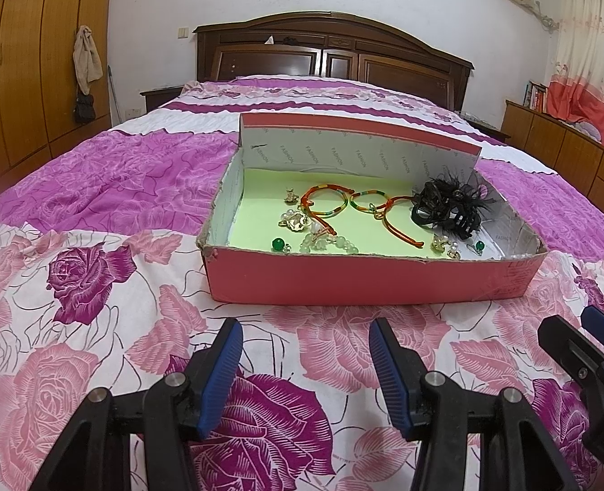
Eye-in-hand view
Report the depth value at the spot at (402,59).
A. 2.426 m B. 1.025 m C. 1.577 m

C

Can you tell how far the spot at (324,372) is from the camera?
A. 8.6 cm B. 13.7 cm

B

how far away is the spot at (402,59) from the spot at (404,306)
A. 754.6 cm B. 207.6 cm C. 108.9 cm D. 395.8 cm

B

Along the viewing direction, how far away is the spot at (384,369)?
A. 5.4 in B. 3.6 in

B

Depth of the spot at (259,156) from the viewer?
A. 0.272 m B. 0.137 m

A

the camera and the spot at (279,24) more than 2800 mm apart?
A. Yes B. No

B

